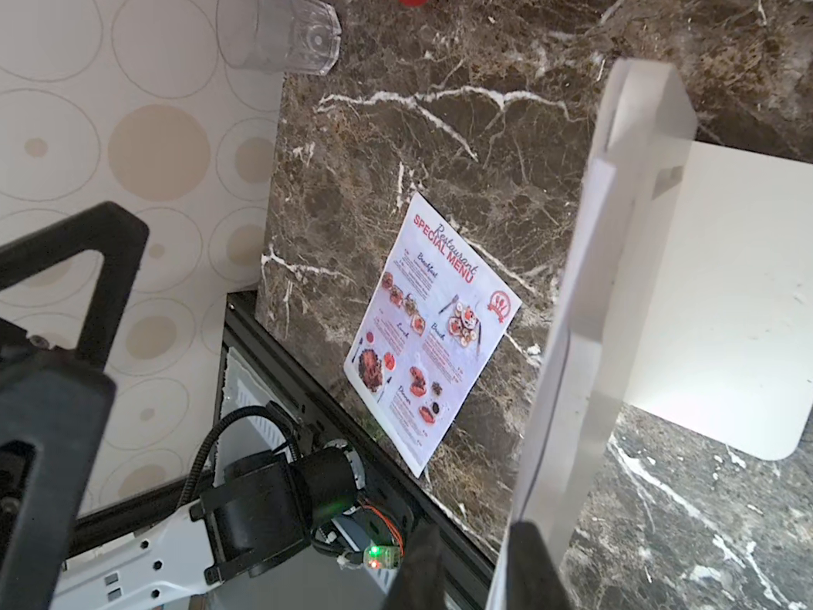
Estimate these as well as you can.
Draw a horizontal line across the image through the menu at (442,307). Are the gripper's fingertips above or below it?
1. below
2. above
1.

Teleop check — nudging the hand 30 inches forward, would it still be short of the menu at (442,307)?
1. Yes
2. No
2.

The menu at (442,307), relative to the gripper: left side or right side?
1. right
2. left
2.

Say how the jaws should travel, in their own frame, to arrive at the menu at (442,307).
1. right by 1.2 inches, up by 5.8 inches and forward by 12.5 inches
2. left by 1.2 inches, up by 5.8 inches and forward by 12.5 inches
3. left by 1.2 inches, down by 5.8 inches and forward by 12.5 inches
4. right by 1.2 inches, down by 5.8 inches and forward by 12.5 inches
3.

